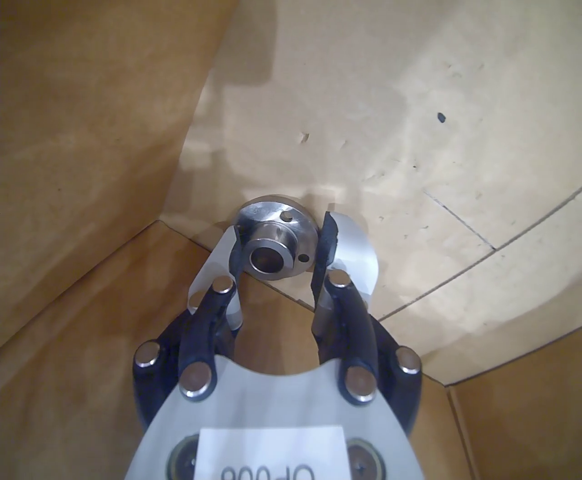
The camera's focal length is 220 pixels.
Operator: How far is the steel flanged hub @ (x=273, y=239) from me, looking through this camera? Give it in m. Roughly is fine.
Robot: 0.11 m
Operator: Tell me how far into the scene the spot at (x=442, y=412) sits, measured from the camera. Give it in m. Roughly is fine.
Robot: 0.17 m
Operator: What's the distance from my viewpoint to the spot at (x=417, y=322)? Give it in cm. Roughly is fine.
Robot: 15 cm
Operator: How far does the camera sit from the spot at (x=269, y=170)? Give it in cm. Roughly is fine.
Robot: 11 cm
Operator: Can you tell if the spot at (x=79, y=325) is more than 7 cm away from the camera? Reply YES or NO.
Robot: YES
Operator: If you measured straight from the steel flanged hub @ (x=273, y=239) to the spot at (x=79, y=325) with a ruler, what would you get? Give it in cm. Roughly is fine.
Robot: 9 cm
